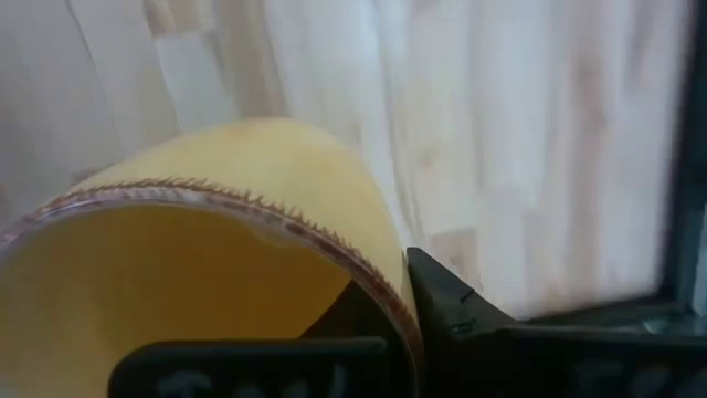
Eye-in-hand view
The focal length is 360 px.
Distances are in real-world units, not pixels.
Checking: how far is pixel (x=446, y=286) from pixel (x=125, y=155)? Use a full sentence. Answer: Measured point to point, pixel (x=446, y=286) and pixel (x=125, y=155) are 11.0 inches apart.
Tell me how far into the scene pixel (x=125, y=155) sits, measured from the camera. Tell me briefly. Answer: By my estimate, pixel (x=125, y=155) is 10.6 inches from the camera.
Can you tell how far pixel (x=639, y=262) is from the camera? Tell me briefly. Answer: The range from the camera to pixel (x=639, y=262) is 13.9 inches.
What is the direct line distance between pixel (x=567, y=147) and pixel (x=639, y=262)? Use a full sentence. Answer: Measured in 3D, the distance from pixel (x=567, y=147) to pixel (x=639, y=262) is 6.0 inches.
